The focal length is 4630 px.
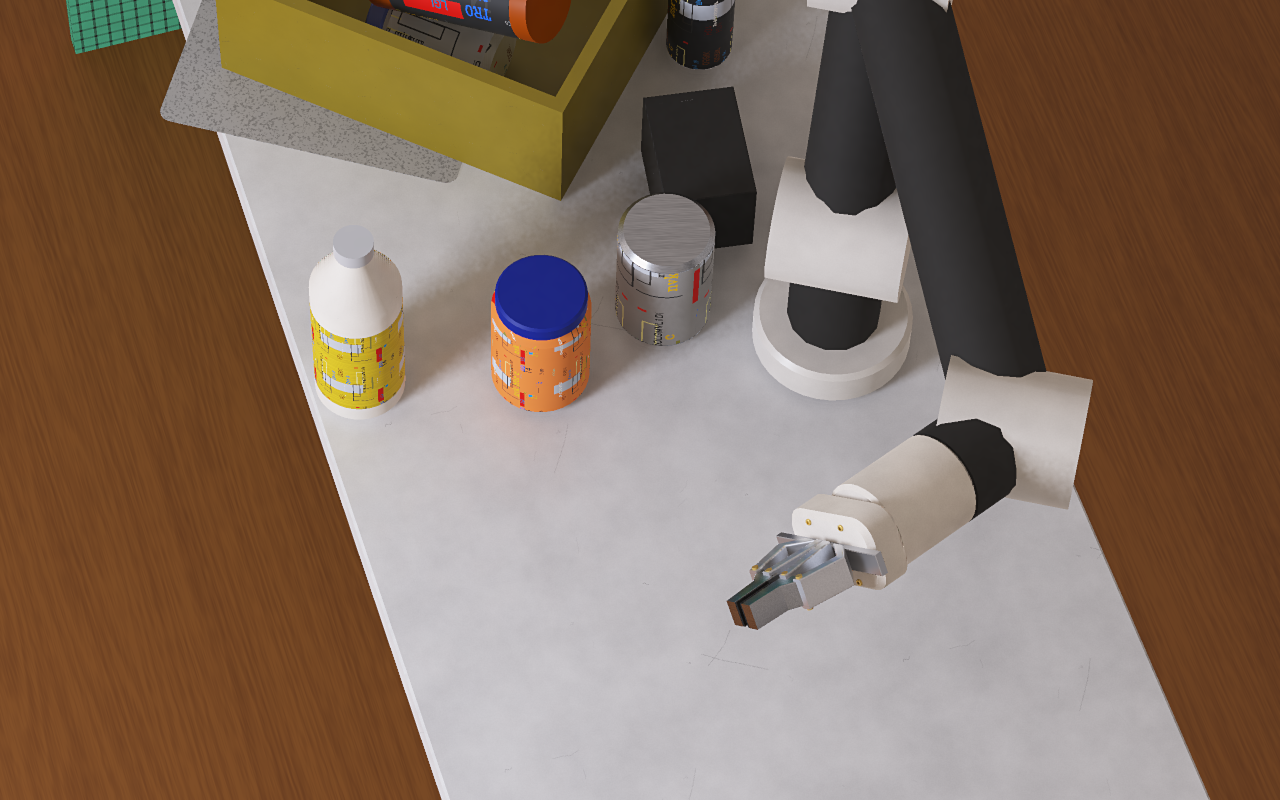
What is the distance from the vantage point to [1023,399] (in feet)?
10.584

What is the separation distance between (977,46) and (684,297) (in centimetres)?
123.8

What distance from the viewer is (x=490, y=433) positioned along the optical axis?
353.3 cm

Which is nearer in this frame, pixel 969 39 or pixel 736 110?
pixel 736 110

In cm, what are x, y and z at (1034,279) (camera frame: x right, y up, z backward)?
(38.7, 11.8, -453.9)

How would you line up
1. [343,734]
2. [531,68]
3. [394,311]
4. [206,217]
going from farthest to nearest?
[206,217] → [343,734] → [531,68] → [394,311]

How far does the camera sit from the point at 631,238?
349.8cm

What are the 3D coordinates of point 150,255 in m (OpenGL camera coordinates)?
(-0.479, 0.141, -4.528)

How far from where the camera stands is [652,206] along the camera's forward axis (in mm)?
3514

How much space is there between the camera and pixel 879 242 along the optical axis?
3413 millimetres

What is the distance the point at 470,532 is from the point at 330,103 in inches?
15.92

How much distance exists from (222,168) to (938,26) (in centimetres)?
142.1

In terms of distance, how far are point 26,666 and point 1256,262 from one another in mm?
1265

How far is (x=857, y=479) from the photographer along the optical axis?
10.447 ft

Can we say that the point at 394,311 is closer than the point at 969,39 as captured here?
Yes

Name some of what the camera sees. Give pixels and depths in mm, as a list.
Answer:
- bottle [357, 327]: 3426 mm
- jar [540, 333]: 3448 mm

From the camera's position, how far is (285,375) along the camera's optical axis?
4459 millimetres

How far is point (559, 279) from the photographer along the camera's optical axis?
11.383ft
